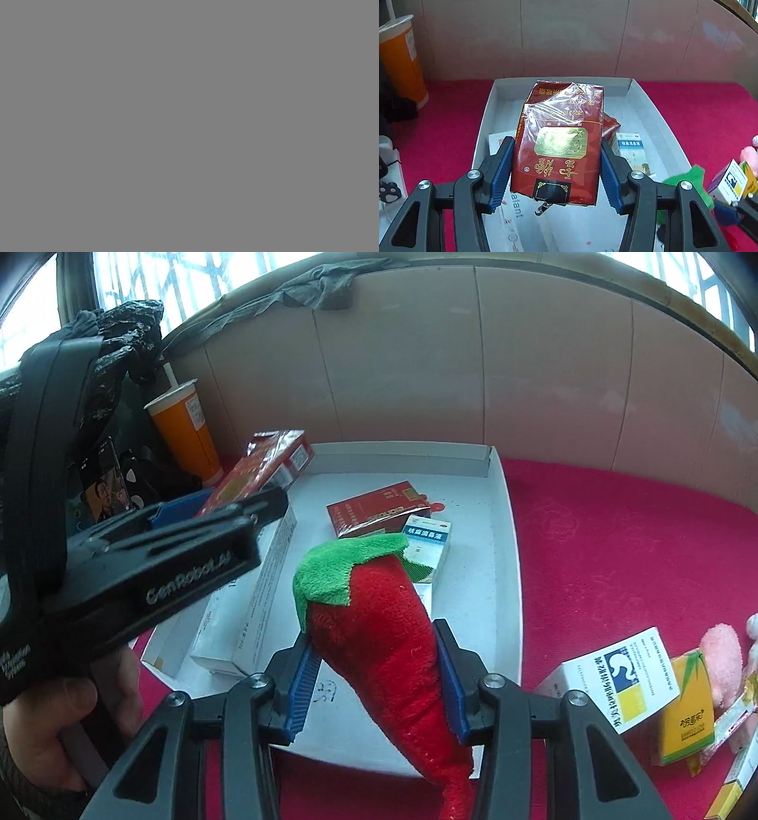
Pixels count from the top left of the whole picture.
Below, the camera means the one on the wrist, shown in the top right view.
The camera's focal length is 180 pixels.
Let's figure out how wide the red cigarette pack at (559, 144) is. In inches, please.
2.1 inches

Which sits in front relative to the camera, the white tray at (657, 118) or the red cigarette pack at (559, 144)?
the red cigarette pack

